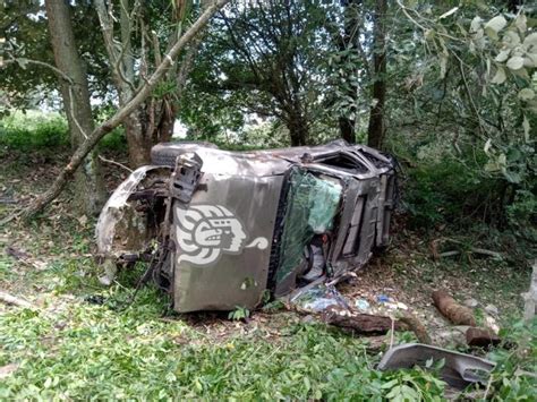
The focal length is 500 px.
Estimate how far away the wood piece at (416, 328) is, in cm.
339.4
